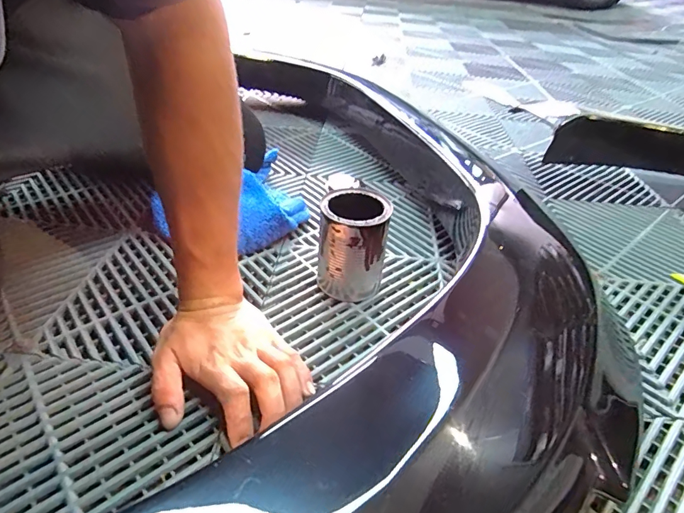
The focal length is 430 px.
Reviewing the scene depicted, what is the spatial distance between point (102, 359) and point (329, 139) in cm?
57.8

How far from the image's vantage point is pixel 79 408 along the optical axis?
36.8 cm

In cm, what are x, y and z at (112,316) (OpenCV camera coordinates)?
(-23.2, 6.0, 44.6)

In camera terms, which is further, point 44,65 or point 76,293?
point 76,293

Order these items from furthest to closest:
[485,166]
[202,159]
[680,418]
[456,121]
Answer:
[456,121]
[485,166]
[680,418]
[202,159]

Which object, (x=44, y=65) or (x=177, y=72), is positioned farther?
(x=44, y=65)

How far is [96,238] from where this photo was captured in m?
0.552

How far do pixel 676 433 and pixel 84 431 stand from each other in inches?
19.53

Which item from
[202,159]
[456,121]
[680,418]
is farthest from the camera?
[456,121]

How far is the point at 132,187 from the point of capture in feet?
2.148

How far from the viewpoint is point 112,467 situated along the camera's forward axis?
33.1cm

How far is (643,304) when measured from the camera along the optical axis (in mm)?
505

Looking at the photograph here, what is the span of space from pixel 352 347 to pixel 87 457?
0.233 m

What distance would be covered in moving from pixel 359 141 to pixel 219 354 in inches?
22.10

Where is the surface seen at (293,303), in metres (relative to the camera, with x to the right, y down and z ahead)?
(-0.053, 0.051, 0.476)

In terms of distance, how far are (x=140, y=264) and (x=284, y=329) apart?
0.654 feet

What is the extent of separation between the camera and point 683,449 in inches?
14.30

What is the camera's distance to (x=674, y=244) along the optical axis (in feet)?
2.006

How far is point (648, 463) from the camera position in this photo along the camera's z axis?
358 millimetres

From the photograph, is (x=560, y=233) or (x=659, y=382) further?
(x=560, y=233)

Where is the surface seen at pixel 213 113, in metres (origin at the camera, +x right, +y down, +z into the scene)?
(-0.096, -0.107, 0.323)

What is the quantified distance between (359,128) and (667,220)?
1.806 feet

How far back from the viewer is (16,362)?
0.397 metres
